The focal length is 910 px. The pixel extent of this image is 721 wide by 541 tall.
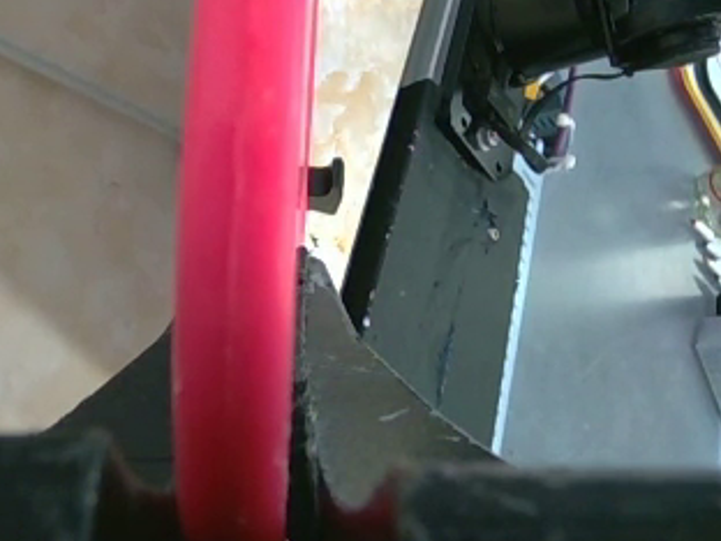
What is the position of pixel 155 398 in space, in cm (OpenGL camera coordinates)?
(-2.0, -1.3, -8.9)

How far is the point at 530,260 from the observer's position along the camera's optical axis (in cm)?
55.5

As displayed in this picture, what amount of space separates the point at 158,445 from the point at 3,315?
0.202 meters

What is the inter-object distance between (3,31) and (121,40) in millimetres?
50

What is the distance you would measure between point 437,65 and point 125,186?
0.240 m

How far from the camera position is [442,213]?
47.5cm

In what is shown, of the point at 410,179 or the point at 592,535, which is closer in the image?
the point at 592,535

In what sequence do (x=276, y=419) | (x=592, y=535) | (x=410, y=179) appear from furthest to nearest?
(x=410, y=179) > (x=276, y=419) > (x=592, y=535)

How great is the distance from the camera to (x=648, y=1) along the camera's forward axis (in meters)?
0.465

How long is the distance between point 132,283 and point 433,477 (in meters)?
0.279

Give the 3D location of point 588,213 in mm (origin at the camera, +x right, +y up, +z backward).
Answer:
(156, 41, -645)

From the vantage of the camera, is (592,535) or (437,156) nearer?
(592,535)

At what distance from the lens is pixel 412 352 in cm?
43.6

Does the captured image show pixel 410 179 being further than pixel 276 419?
Yes

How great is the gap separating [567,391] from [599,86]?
0.836ft

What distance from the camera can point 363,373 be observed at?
0.098 meters

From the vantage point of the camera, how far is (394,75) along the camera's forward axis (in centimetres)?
46.4

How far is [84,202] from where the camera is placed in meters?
0.289

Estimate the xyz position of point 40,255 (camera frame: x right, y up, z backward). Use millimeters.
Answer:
(-99, 4, -272)

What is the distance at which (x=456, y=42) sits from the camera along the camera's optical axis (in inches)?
19.96

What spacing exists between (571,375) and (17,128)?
16.01 inches

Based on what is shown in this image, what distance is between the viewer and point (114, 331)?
29.4cm

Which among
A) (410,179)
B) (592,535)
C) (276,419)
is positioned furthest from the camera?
(410,179)
